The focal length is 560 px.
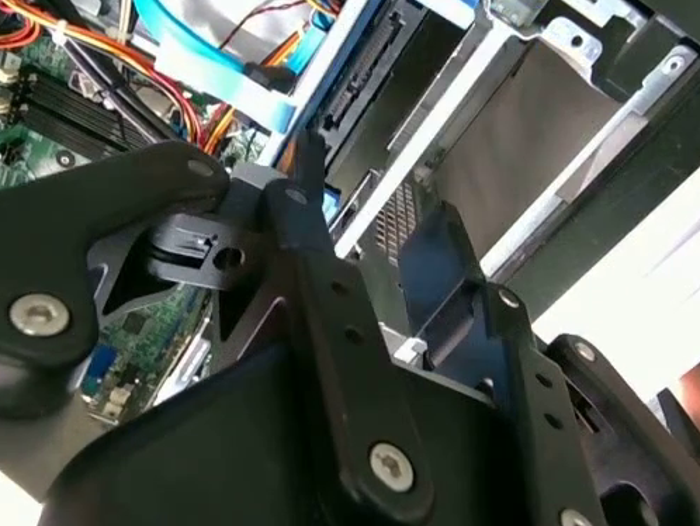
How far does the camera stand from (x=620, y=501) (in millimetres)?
102

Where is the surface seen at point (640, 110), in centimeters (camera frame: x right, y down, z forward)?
(7.9, -4.2, 15.2)

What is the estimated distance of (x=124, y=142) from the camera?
12.61 inches

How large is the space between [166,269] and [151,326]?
13.23 inches

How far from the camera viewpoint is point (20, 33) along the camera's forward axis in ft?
0.874

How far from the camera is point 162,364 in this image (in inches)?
16.90

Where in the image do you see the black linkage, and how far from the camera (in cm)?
[307,319], 8.3 cm

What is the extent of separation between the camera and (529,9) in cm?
15.0

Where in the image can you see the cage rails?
(474, 107)

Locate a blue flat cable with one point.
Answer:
(198, 42)

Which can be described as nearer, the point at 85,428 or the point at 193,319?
the point at 85,428

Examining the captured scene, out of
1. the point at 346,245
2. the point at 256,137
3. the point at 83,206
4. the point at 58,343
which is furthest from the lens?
the point at 256,137

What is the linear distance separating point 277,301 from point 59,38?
0.588 feet

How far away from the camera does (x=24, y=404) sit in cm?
6.3

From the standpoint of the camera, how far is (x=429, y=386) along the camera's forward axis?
0.302 ft

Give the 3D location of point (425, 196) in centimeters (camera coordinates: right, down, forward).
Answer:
(4.5, -4.0, 33.3)

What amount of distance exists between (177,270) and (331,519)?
5.7 cm

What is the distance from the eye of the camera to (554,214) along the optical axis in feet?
0.559

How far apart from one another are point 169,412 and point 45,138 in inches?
12.69

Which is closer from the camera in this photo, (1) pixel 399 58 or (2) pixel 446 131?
(1) pixel 399 58
